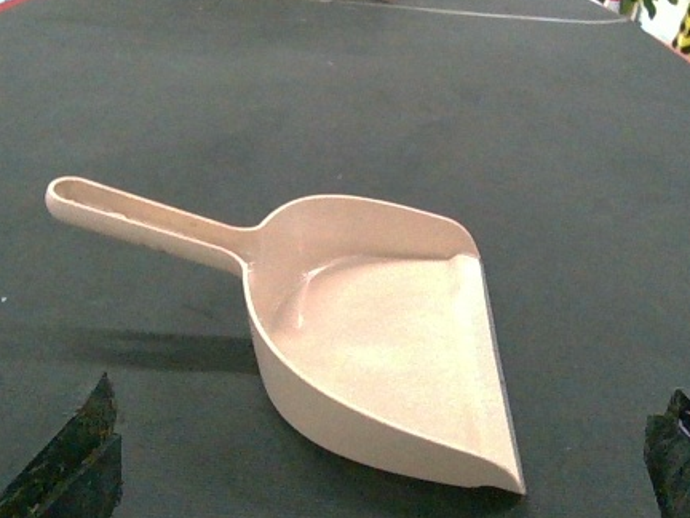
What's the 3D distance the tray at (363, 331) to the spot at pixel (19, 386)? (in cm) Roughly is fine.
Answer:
21 centimeters
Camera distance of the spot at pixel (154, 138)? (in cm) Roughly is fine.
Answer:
70 centimeters
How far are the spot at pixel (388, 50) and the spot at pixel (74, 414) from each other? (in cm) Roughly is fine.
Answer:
106 centimeters
